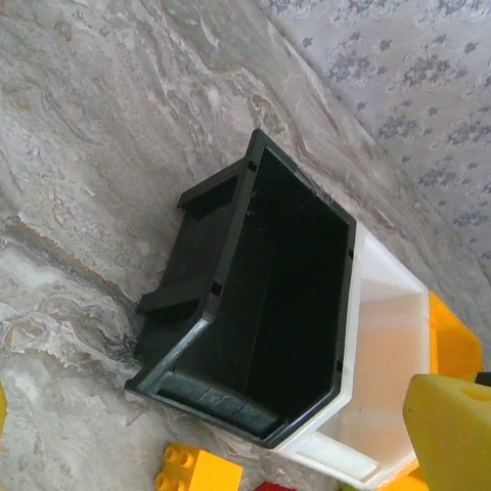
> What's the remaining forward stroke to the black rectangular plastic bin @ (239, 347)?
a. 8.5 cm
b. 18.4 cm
b.
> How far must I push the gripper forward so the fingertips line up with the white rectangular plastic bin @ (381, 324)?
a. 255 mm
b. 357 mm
a.
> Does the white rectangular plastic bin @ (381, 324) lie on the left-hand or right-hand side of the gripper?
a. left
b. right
b.
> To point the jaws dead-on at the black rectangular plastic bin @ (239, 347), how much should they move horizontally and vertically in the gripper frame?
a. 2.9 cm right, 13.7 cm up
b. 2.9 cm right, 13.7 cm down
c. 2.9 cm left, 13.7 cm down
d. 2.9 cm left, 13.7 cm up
b.
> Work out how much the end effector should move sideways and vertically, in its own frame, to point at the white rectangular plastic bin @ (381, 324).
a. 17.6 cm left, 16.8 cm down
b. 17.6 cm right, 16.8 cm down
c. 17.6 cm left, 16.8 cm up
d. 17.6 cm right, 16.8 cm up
b.
